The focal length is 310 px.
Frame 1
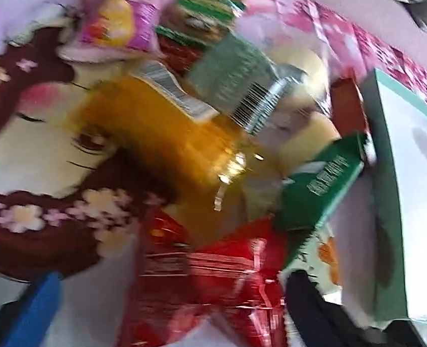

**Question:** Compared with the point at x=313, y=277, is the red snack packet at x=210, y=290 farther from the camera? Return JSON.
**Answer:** {"result": false}

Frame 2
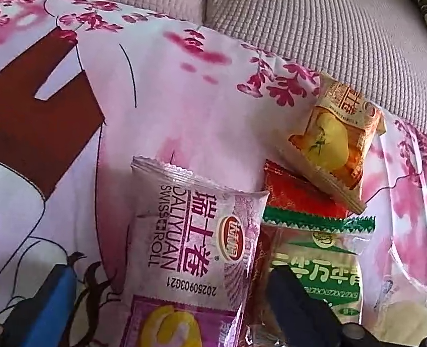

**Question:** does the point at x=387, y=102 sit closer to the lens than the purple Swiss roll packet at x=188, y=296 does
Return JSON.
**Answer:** {"result": false}

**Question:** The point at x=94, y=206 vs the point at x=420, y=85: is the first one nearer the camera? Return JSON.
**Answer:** {"result": true}

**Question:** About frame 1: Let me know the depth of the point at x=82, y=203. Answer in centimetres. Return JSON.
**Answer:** {"result_cm": 15.3}

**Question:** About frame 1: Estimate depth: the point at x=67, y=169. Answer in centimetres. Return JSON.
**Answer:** {"result_cm": 15.8}

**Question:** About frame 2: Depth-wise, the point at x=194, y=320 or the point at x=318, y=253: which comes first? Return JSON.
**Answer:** {"result": "point at x=194, y=320"}

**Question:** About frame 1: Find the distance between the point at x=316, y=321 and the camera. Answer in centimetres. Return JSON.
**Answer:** {"result_cm": 8.5}

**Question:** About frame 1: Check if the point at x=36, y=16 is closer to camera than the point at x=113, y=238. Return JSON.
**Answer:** {"result": false}

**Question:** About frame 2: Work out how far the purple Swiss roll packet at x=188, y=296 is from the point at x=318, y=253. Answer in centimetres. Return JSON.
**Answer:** {"result_cm": 6.3}

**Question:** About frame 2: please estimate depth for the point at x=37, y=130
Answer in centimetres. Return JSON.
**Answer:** {"result_cm": 14.1}

